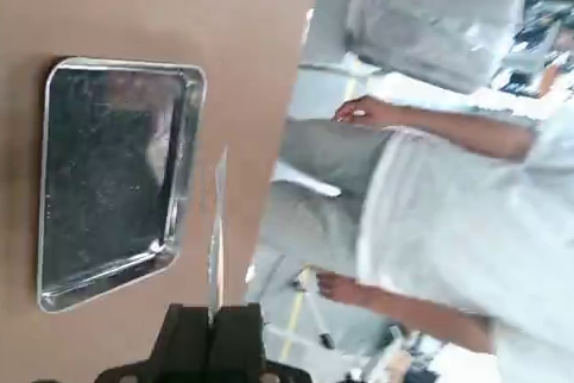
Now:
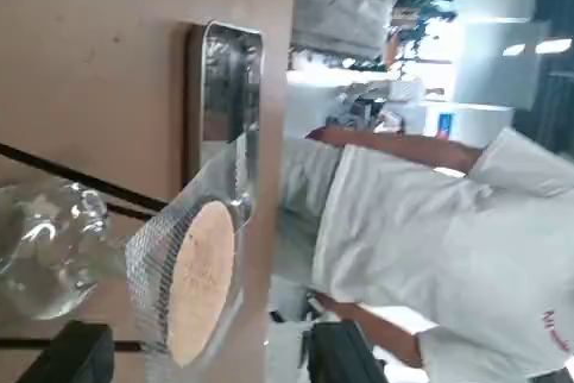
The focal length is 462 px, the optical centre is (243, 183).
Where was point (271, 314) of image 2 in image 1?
[320, 337]
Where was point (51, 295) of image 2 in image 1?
out of view
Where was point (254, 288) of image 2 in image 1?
hidden
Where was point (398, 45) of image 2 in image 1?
[556, 75]
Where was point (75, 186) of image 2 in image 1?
out of view
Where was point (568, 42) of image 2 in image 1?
out of view
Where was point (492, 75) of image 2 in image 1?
out of view
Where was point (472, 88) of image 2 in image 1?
out of view
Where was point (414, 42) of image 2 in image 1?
out of view
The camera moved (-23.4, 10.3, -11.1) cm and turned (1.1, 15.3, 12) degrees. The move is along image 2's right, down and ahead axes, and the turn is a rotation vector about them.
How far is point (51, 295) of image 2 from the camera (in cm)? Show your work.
Same point in image 1: out of view, so can't triangulate
Depth by eye ≈ 23.5 cm
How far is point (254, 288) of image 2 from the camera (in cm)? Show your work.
Same point in image 1: hidden, so can't triangulate
Depth by eye ≈ 84.2 cm
